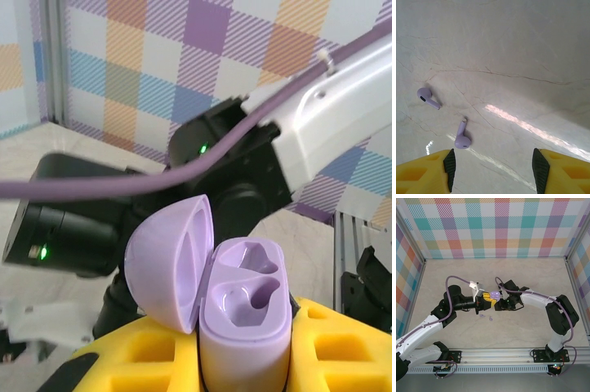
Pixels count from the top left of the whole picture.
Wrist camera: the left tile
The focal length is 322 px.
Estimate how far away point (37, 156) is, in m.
0.633
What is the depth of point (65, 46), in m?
0.728
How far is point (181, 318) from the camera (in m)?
0.065
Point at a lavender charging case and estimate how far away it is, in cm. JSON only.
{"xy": [242, 343], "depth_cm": 6.0}
